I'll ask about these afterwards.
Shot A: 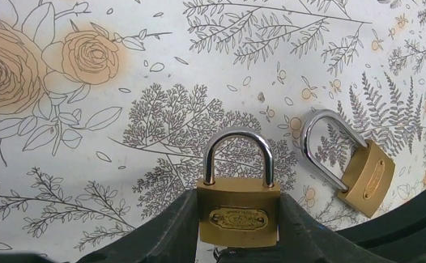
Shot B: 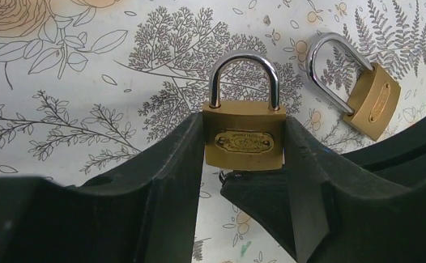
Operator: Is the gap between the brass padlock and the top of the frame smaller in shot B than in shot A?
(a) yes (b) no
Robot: a
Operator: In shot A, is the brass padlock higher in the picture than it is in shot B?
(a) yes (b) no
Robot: b
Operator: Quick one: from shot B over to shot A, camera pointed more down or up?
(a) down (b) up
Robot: b
